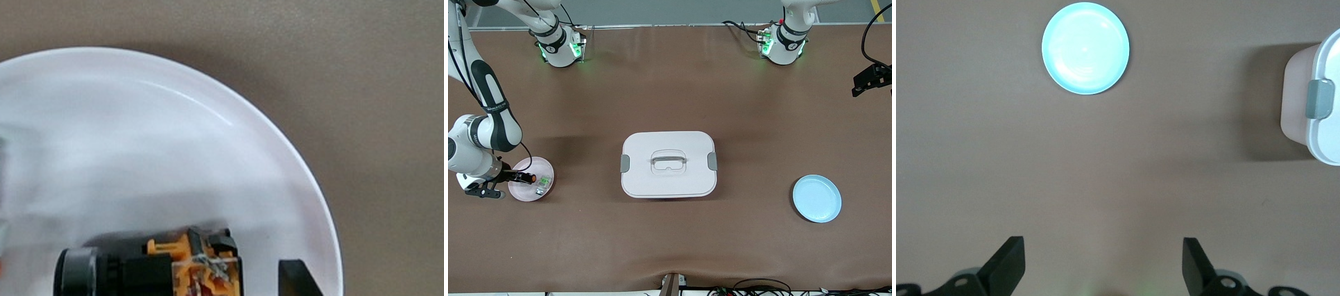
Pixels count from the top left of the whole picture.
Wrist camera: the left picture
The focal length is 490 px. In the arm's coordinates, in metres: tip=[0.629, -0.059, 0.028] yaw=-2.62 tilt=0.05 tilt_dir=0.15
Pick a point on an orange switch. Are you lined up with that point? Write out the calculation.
Orange switch: at (161, 292)
Spot straight below the gripper: (142, 227)
Offset right in the image ≈ 0.008 m
Offset up in the image ≈ -0.014 m
Image right, in the arm's axes = (cos(yaw), sin(yaw)) = (cos(-2.62), sin(-2.62)) = (-0.867, -0.498)
Image up, in the arm's axes = (-sin(yaw), cos(yaw)) = (0.498, -0.867)
Move = offset right × image right + offset up × image up = 0.008 × (-0.867, -0.498) + (-0.014) × (0.498, -0.867) = (-0.014, 0.008) m
New position = tip + move = (0.629, -0.059) + (-0.014, 0.008) = (0.615, -0.051) m
Length of the move = √((-0.014)² + 0.008²) = 0.016 m
Lined up (within 0.02 m)? 0.016 < 0.02, so yes
